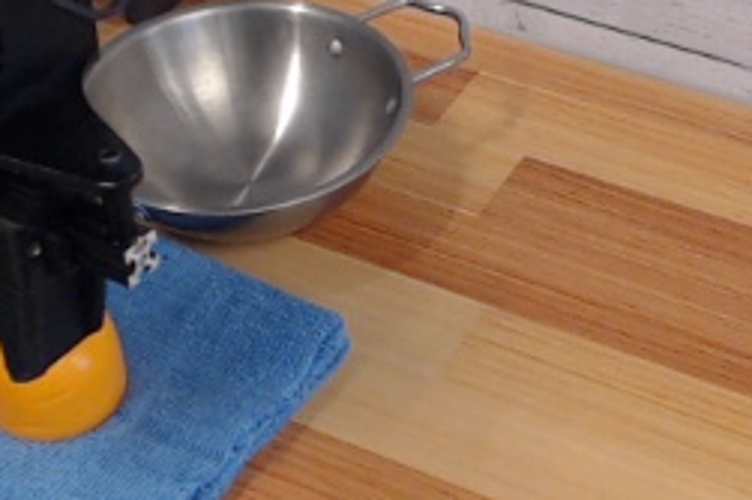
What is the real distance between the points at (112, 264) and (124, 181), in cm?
2.3
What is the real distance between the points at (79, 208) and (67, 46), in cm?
3.7
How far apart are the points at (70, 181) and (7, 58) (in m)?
0.033
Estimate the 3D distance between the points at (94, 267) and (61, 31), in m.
0.053
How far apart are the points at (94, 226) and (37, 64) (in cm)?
3.8
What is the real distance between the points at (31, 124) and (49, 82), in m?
0.016
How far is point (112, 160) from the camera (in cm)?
38.1
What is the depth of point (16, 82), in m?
0.393
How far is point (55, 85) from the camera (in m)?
0.402
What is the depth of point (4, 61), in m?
0.388
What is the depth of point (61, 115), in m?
0.393
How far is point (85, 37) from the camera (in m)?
0.408
